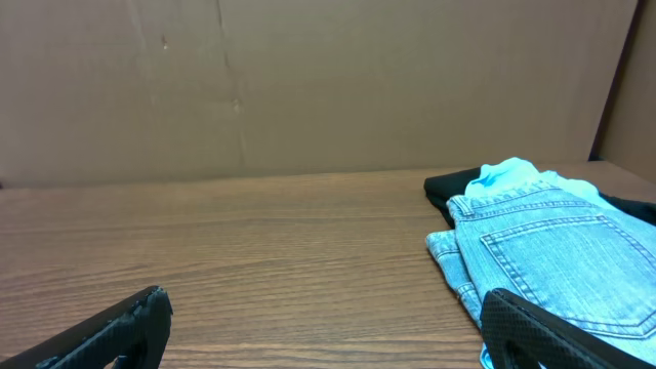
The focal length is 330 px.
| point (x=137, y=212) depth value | 532 mm |
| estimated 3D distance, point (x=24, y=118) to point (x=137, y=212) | 294 mm |
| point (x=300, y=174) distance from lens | 637 mm |
